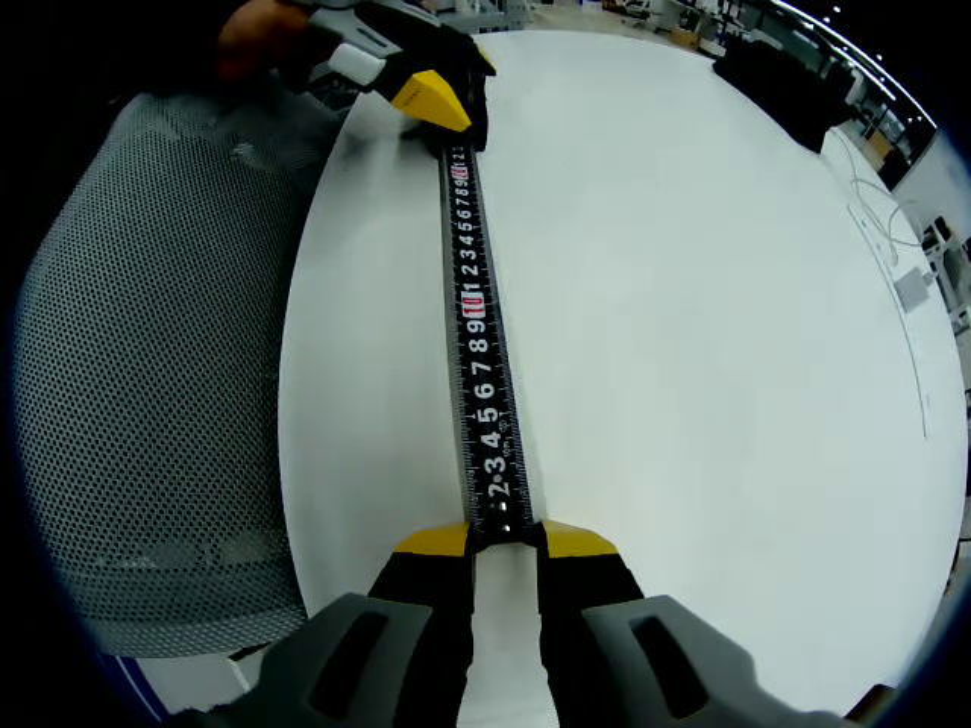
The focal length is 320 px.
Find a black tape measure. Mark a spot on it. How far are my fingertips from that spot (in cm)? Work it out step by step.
Where the fingertips would meet: at (507, 520), depth ≈ 12.5 cm
Black tape measure: at (487, 423), depth ≈ 12.4 cm
Ahead = object depth - fingertip depth = 12.4 - 12.5 = -0.1 cm
Right of the fingertips ≈ -0.8 cm
Down from the fingertips ≈ -4.2 cm
Straight-line distance = √(ahead² + right² + down²) = √((-0.1)² + (-0.8)² + (-4.2)²) = 4.3 cm
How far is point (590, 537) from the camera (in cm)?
9.0
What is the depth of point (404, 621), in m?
0.051
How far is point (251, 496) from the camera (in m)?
0.133
